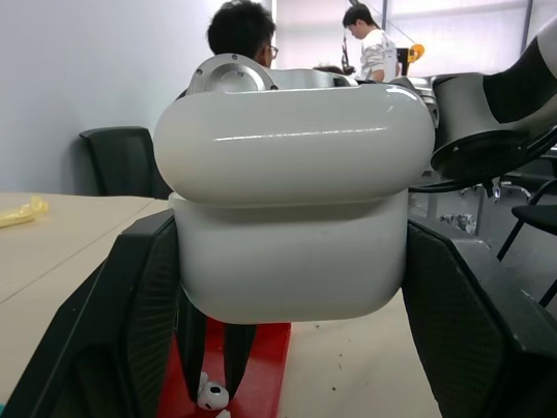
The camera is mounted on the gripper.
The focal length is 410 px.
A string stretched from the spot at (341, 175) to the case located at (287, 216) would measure fourteen millimetres.
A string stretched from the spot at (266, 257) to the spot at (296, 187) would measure seventeen millimetres.
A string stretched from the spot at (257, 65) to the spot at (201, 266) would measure one hundred ninety-two millimetres.
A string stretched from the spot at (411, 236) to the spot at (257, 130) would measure forty-one millimetres.
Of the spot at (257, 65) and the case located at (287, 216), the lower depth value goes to the case located at (287, 216).
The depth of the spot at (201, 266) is eighty-five millimetres.
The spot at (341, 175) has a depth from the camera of seventy-six millimetres.
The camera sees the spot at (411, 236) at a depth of eighty-nine millimetres.
